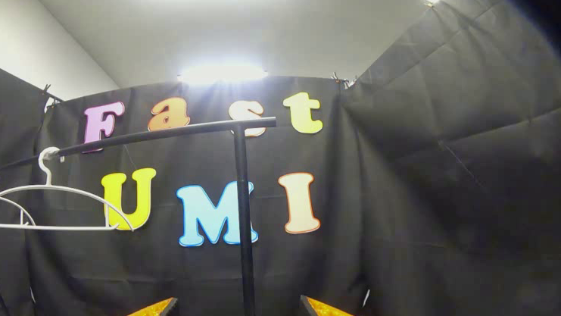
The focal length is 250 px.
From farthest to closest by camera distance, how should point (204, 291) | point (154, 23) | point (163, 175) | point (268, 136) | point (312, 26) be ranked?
point (312, 26) > point (154, 23) > point (268, 136) > point (163, 175) > point (204, 291)

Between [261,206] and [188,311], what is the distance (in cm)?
61.3

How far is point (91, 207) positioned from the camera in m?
0.846

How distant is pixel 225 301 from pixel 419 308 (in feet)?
2.591

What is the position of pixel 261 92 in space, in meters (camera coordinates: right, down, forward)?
(-0.092, -0.408, 1.287)

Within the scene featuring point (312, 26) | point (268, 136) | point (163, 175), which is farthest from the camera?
point (312, 26)

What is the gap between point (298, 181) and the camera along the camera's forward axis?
42.83 inches

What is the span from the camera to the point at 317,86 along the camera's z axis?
1352mm

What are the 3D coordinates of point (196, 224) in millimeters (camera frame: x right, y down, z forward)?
(-349, 312, 930)

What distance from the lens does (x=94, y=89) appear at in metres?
2.269

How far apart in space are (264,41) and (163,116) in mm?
1919

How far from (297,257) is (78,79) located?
2993 millimetres

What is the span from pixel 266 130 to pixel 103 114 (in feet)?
3.034

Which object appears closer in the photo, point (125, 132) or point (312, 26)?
point (125, 132)

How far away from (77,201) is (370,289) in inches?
57.22

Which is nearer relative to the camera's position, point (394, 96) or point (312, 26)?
point (394, 96)

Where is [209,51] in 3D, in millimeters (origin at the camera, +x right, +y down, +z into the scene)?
(-754, -1459, 2510)

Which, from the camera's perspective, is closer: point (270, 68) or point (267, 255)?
point (267, 255)

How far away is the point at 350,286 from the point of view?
0.923 metres

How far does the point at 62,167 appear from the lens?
2.920 feet

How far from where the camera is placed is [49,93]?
3.328 feet

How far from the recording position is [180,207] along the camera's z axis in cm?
94.6

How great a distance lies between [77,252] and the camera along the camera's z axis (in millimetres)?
698
